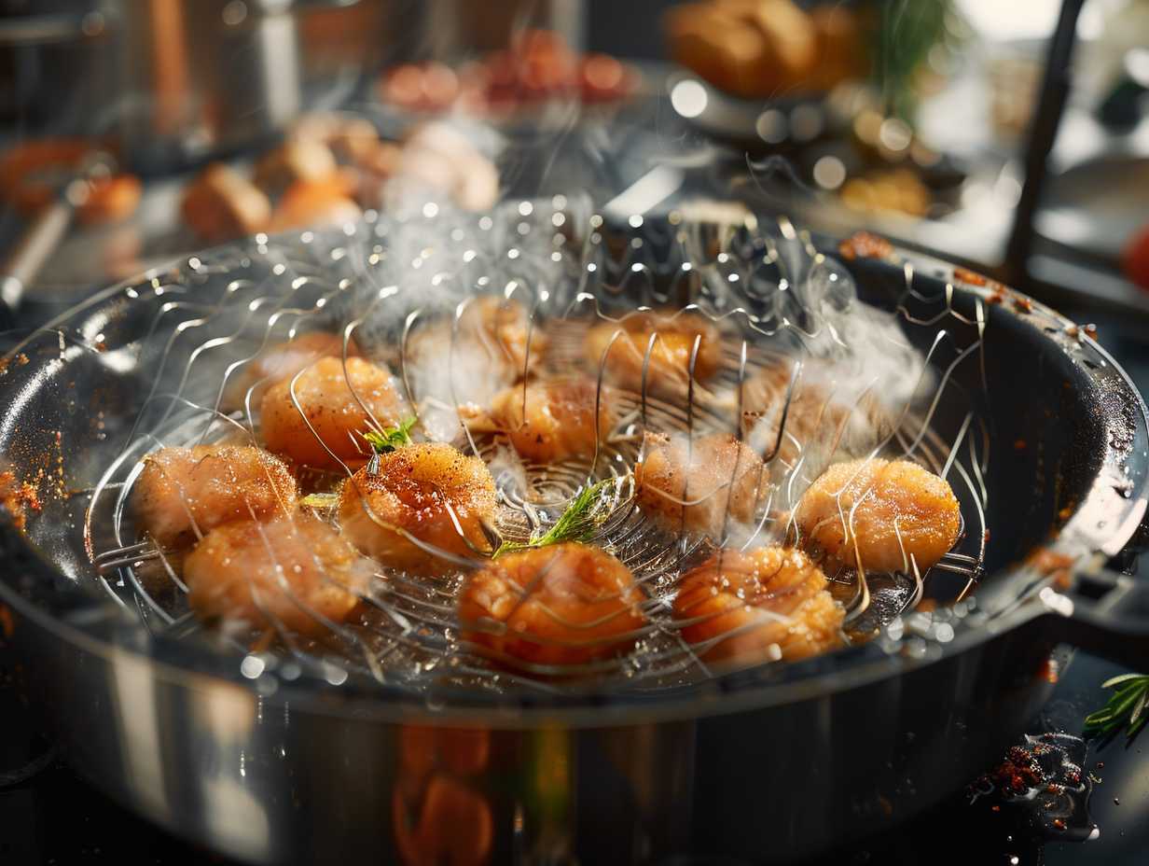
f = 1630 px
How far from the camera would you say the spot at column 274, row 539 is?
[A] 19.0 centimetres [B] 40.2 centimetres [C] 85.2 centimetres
[B] 40.2 centimetres
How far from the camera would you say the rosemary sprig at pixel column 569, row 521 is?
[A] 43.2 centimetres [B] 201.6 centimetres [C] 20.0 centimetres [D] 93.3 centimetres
[A] 43.2 centimetres
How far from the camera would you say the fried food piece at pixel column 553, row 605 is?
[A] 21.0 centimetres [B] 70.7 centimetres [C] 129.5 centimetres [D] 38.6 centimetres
[D] 38.6 centimetres
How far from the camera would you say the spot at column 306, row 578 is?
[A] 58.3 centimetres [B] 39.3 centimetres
[B] 39.3 centimetres
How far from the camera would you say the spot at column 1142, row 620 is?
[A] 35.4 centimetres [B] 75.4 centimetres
[A] 35.4 centimetres
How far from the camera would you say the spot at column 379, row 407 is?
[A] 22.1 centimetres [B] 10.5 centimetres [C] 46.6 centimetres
[C] 46.6 centimetres
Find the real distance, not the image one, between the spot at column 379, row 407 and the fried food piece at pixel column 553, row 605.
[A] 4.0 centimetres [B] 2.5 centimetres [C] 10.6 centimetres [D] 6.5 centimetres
[C] 10.6 centimetres
